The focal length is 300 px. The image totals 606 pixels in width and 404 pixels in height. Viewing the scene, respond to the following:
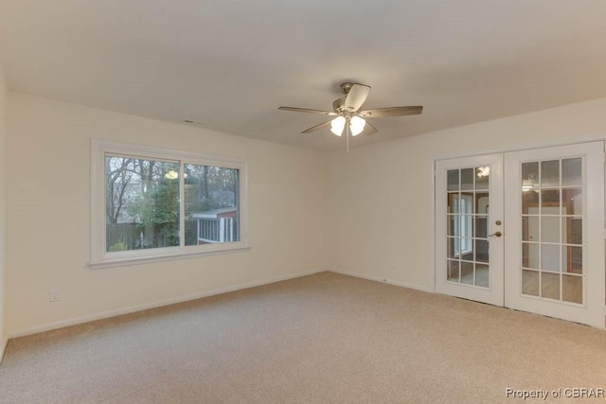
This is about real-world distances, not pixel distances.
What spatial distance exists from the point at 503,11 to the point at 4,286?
4.42 meters

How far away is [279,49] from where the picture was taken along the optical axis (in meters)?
2.16

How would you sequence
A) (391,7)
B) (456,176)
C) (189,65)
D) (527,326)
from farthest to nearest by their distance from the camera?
(456,176)
(527,326)
(189,65)
(391,7)

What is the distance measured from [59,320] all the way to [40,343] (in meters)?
0.40

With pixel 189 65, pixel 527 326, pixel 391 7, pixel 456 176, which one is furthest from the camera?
pixel 456 176

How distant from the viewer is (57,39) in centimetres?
204

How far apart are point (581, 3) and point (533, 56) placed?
24.1 inches

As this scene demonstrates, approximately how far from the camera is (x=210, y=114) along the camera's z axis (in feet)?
11.8

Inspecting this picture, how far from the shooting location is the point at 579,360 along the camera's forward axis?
97.0 inches

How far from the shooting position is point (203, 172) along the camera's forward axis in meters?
4.36

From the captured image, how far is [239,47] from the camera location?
7.03ft

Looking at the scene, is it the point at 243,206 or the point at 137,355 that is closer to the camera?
the point at 137,355

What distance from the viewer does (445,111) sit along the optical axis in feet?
11.4

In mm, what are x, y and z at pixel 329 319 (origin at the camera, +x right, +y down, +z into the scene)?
(288, 1301, 3354)

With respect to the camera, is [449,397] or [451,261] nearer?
[449,397]

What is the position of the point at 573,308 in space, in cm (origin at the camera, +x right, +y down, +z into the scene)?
(292, 115, 327)

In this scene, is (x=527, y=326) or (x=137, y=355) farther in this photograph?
(x=527, y=326)

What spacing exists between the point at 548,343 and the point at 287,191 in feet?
12.7

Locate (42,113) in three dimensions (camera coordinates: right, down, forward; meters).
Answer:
(-2.63, -0.90, 3.05)

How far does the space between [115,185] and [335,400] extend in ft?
10.7

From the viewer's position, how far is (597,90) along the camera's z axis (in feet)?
9.48

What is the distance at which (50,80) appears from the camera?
268cm

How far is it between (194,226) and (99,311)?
1.45 m
